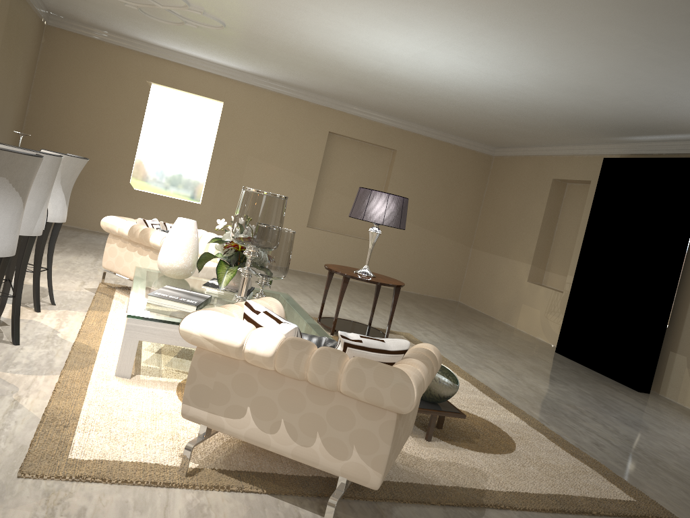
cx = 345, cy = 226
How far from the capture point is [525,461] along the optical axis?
2893 mm

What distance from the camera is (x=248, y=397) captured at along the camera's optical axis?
2.02 m

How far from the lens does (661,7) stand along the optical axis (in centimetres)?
304

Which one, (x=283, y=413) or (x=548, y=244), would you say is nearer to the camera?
(x=283, y=413)

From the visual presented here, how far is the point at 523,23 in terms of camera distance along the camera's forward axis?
3.70m

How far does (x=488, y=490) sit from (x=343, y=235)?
597cm

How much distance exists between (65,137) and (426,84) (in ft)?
14.2

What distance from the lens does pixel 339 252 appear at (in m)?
8.33

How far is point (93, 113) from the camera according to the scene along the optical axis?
718 cm

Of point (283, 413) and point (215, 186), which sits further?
point (215, 186)

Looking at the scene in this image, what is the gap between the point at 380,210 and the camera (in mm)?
4635

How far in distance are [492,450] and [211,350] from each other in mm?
1625

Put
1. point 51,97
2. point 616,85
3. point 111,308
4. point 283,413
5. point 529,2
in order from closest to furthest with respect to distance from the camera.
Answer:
1. point 283,413
2. point 529,2
3. point 111,308
4. point 616,85
5. point 51,97

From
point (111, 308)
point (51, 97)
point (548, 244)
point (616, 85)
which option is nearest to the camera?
point (111, 308)

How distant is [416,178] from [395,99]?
5.82ft

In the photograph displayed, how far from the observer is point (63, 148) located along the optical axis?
712cm

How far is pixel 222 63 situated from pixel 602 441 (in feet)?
19.3

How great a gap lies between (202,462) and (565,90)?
164 inches

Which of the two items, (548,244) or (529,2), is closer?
(529,2)

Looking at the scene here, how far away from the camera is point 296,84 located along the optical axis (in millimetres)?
7614

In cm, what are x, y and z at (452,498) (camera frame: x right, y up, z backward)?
(42, -105, -231)

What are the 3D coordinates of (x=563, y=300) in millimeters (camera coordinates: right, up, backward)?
(2514, -844, -6860)

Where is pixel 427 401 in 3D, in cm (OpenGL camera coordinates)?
(41, -87, -296)
